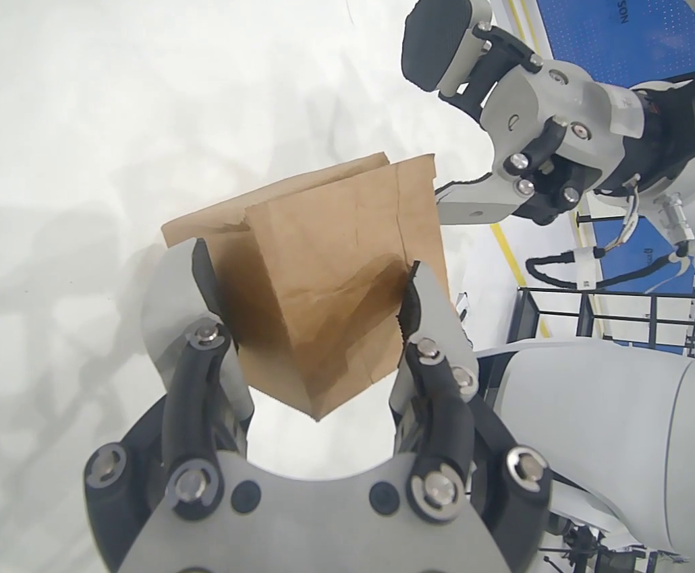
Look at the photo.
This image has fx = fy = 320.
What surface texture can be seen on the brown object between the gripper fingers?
Creases and wrinkles

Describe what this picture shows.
A robot gripper is around a folded brown paper object over a white surface, with another robot arm reaching in from the right.

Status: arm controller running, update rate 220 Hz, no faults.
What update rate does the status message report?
220 Hz

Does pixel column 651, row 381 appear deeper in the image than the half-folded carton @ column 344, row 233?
yes

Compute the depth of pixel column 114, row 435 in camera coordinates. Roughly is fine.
The camera is 135 millimetres from pixel column 114, row 435.

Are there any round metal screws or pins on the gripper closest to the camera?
Yes, there are.

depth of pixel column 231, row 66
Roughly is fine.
About 165 millimetres from the camera.

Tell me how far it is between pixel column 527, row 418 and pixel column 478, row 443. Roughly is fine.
That's roughly 436 millimetres.

